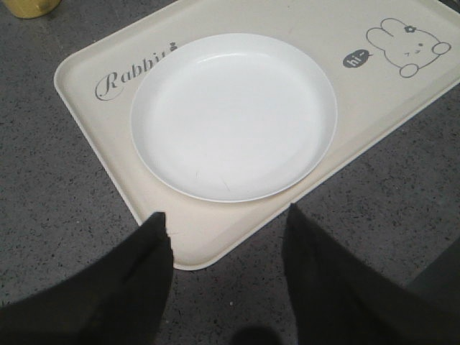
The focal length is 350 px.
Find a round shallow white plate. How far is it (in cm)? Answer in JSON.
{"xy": [233, 114], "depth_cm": 33.2}
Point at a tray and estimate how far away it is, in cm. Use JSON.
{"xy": [358, 39], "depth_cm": 36.6}
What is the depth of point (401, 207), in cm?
27.8
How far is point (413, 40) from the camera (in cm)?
35.9
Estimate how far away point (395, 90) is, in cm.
33.2
